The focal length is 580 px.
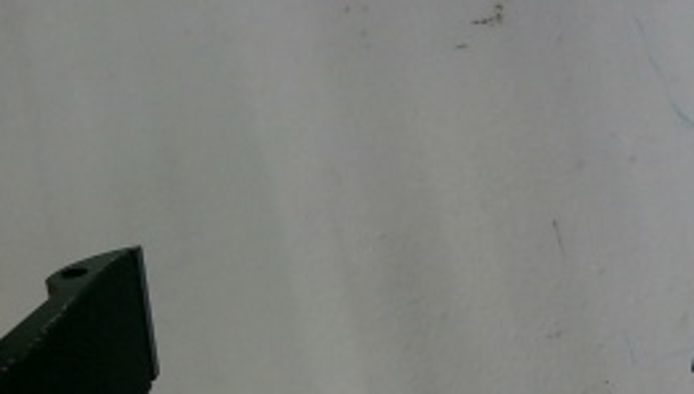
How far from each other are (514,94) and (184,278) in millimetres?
157

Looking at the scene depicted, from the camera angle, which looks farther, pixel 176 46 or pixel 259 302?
pixel 176 46

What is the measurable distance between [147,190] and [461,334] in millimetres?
143

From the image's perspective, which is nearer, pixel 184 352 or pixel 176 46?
pixel 184 352

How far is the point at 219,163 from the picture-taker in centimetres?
24.6

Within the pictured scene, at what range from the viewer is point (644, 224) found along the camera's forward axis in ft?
0.760

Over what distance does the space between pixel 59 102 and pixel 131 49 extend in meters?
0.038

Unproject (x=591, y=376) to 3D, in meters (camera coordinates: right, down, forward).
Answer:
(0.097, 0.071, 0.222)

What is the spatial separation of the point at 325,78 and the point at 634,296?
15.5 cm

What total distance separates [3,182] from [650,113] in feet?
0.900

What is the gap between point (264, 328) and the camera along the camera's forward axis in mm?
233

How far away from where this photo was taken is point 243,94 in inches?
9.86

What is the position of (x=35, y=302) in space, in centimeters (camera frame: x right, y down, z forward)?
(-12.9, 4.4, 24.0)

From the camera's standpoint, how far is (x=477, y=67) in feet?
0.811

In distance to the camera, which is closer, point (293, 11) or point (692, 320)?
point (692, 320)

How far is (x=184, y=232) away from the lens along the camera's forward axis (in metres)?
0.241

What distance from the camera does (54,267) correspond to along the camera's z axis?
9.53 inches

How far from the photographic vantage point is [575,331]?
226 millimetres

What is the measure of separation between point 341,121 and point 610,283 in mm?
128

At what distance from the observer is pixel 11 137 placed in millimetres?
253

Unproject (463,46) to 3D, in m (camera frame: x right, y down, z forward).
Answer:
(0.050, -0.064, 0.249)
